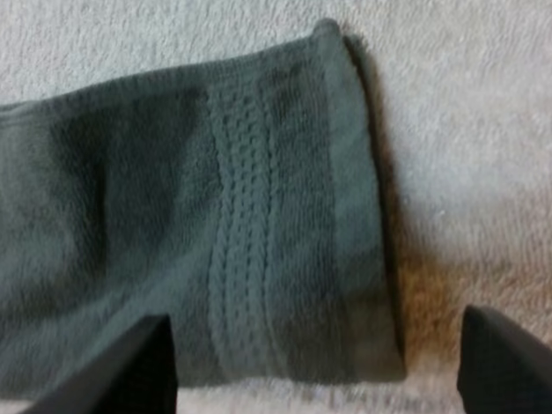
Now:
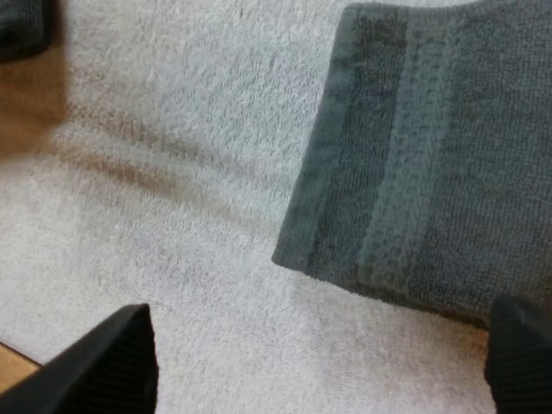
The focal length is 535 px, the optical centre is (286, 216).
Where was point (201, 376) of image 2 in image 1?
out of view
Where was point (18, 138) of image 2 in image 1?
out of view
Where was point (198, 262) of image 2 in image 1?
out of view
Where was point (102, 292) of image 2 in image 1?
out of view
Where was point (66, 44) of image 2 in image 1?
out of view
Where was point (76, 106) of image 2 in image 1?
out of view
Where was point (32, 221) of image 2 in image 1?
out of view
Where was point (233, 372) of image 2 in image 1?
out of view
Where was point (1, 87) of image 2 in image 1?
out of view
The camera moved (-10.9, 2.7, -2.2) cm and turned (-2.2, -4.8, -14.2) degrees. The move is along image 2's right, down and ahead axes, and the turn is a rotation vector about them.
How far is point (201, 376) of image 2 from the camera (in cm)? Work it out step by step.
In image 1: out of view, so can't triangulate
Depth by eye ~ 32.7 cm
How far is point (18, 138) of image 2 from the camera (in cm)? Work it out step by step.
In image 1: out of view, so can't triangulate
Depth by eye ~ 41.8 cm
